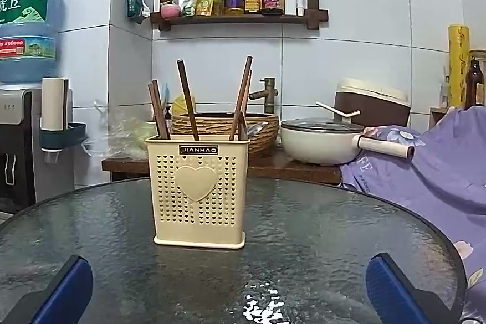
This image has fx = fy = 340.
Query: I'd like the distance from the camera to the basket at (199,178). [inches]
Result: Depth: 18.3 in.
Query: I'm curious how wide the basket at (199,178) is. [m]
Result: The basket at (199,178): about 0.132 m.
